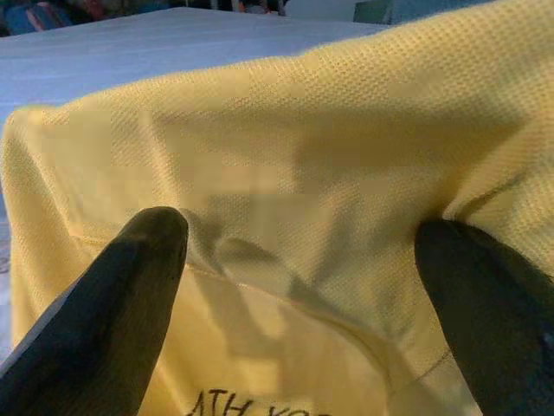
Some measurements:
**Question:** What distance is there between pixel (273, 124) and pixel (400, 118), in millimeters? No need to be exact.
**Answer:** My estimate is 27 mm.

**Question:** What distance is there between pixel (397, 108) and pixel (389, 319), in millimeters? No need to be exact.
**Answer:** My estimate is 70 mm.

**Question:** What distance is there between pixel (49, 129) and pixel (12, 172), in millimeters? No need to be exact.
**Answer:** My estimate is 27 mm.

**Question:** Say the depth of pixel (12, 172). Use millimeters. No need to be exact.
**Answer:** Around 119 mm.

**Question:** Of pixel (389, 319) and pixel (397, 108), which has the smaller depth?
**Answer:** Pixel (397, 108) is closer.

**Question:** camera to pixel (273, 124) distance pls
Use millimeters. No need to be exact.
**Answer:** The depth is 78 mm.

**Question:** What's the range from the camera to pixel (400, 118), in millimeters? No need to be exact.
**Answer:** 70 mm or so.

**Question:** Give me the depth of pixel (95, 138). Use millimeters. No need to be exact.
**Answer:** Roughly 101 mm from the viewpoint.

